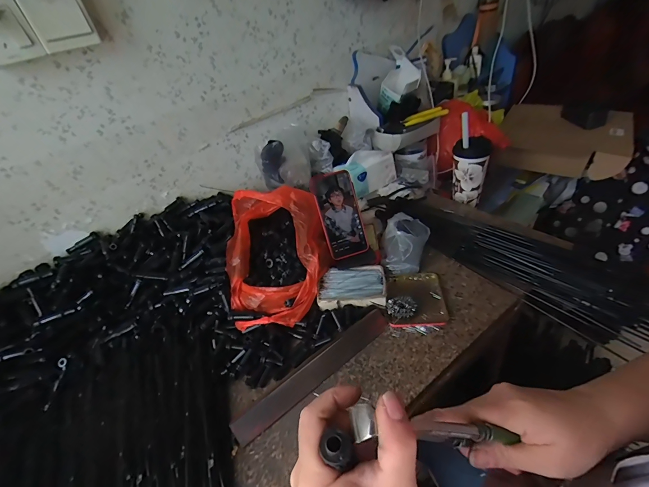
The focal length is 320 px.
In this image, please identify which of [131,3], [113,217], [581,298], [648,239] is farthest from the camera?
[648,239]

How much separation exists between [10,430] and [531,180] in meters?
1.405

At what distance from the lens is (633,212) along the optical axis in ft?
3.457

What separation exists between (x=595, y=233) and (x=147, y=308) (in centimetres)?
143.1

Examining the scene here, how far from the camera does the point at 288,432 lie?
1.447 ft

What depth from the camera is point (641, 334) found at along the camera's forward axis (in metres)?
0.456

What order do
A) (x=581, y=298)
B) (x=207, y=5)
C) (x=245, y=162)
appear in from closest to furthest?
(x=581, y=298) < (x=207, y=5) < (x=245, y=162)

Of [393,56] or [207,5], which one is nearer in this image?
[207,5]

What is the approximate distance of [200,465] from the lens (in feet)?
1.331

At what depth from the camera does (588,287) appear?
1.673ft

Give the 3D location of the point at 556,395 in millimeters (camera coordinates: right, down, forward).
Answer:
(186, 122, 253)

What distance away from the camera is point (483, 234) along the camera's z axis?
652mm

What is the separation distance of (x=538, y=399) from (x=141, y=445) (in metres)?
0.468

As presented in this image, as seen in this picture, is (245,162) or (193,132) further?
(245,162)

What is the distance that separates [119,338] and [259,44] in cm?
69.9

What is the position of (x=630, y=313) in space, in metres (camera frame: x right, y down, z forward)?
(0.463, 0.106, 0.476)

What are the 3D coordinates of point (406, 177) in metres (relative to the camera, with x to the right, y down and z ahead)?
(0.224, -0.181, 0.866)

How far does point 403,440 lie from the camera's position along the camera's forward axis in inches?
6.86

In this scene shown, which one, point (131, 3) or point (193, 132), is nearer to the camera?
point (131, 3)

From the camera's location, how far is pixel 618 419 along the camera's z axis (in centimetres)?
23.0

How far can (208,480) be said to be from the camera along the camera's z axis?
1.298ft

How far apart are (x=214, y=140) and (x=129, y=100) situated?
0.613 feet

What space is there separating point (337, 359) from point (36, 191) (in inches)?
26.36
